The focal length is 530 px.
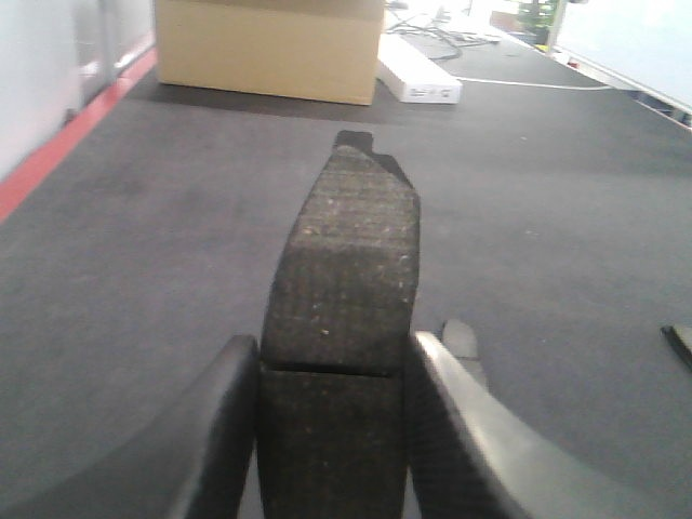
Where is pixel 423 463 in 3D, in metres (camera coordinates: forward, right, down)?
(0.099, 0.017, 0.042)

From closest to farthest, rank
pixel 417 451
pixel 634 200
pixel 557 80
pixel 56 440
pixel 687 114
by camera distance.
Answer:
pixel 417 451 < pixel 56 440 < pixel 634 200 < pixel 687 114 < pixel 557 80

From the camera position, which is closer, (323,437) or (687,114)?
(323,437)

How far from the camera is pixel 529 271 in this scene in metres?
0.635

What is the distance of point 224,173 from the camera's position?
788 millimetres

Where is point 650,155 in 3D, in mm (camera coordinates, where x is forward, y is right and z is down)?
(1071, 634, -162)

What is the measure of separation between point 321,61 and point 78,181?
590 mm

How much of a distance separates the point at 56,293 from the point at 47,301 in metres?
0.013

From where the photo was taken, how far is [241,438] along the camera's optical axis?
102mm

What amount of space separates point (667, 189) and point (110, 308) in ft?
2.943

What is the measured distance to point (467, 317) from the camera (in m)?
0.547

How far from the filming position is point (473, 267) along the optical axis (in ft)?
2.073

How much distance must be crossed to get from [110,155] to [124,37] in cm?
61.1

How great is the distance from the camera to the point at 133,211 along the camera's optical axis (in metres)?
0.663

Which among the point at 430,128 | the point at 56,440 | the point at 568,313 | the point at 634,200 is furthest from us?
the point at 430,128

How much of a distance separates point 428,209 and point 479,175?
0.185m

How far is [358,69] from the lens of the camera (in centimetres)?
113.2

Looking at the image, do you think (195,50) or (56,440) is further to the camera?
(195,50)

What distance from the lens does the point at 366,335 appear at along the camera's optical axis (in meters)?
0.115

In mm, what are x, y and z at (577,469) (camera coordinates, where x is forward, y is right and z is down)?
(73, 33, 32)

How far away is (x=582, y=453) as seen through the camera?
1.362 feet

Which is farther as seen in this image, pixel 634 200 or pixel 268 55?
pixel 268 55

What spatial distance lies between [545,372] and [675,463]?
0.378 feet
